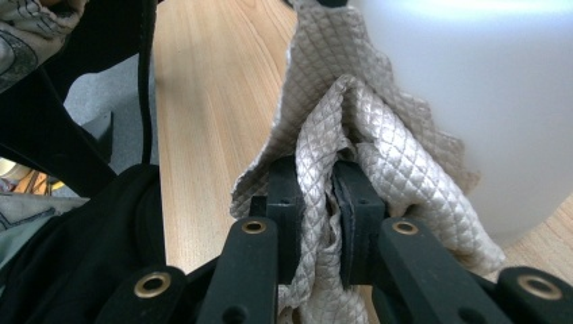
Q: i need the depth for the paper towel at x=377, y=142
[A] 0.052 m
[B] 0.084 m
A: [B]
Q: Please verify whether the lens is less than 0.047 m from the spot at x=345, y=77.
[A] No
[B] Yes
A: [A]
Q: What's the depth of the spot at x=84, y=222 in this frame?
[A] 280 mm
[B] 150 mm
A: [A]
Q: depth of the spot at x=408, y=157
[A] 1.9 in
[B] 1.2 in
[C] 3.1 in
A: [C]
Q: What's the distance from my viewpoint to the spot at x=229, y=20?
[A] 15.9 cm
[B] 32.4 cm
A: [B]
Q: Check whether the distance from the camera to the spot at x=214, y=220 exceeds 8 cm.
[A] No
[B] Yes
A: [B]
